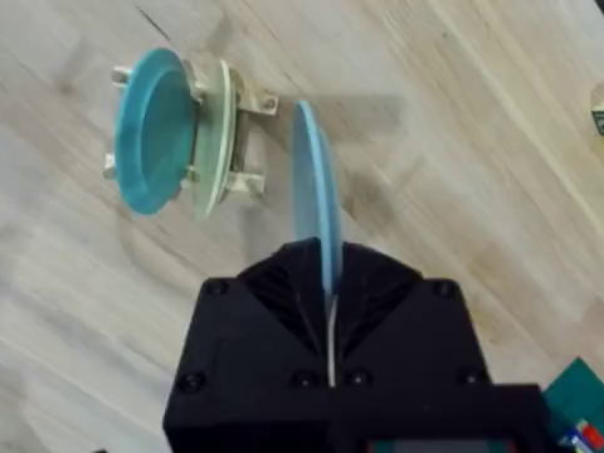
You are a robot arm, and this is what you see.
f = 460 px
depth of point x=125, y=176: 28.5 centimetres
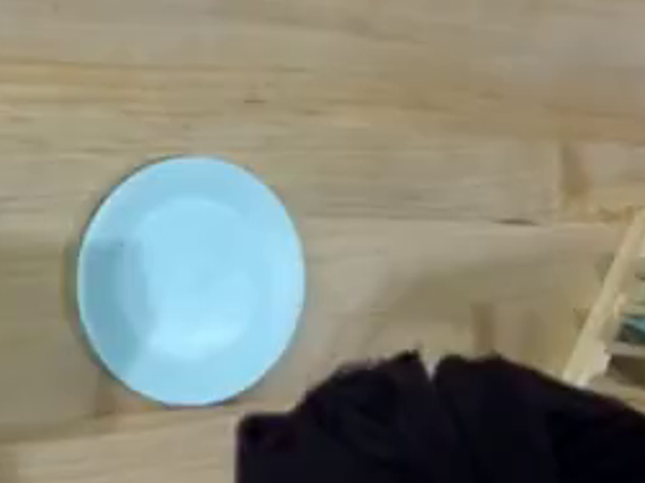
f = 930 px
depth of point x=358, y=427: 16.6 centimetres
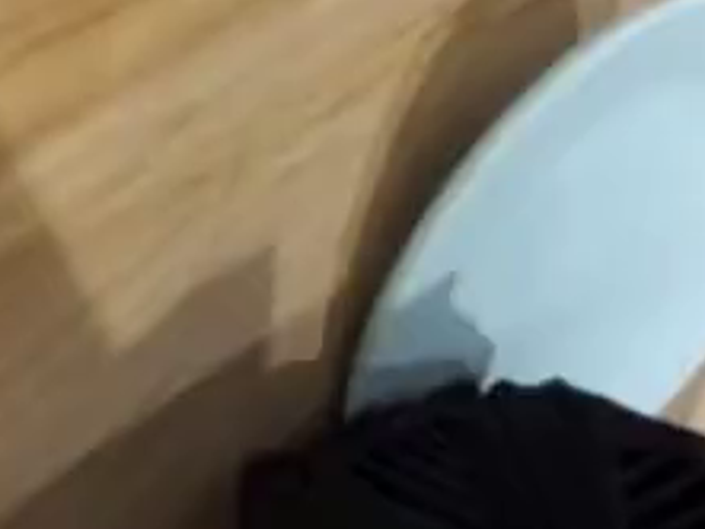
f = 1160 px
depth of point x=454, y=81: 17.9 centimetres
